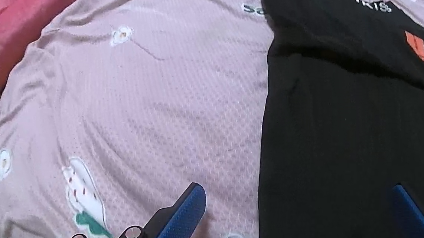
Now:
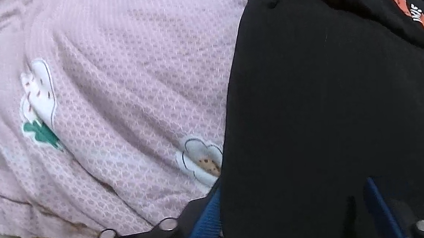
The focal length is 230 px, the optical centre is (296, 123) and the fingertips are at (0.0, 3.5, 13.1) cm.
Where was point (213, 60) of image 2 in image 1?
[242, 160]
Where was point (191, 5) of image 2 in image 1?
[214, 95]
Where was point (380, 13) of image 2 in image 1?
[398, 68]
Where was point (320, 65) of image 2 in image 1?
[341, 153]
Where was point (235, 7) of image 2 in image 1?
[257, 91]
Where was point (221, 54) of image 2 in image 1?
[249, 154]
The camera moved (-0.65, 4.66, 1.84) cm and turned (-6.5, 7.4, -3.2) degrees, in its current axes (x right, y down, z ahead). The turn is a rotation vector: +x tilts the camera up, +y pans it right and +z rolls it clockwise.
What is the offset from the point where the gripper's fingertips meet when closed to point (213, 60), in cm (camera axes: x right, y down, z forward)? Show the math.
In image 1: (242, 160)
Lens distortion: too large to triangulate
Depth ~ 13.7 cm
Right of the camera ~ -5.3 cm
Down from the camera ~ -4.1 cm
From the fingertips = (right, down, depth) - fingertips = (-5.3, -4.1, 13.7) - (0.0, 3.5, 13.1) = (-5.3, -7.6, 0.6) cm
Between the fingers? no
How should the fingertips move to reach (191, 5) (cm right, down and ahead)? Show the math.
In image 1: (214, 95)
Lens distortion: too large to triangulate
Depth ~ 15.2 cm
Right of the camera ~ -8.4 cm
Down from the camera ~ -9.5 cm
From the fingertips = (right, down, depth) - fingertips = (-8.4, -9.5, 15.2) - (0.0, 3.5, 13.1) = (-8.4, -13.0, 2.1) cm
Between the fingers? no
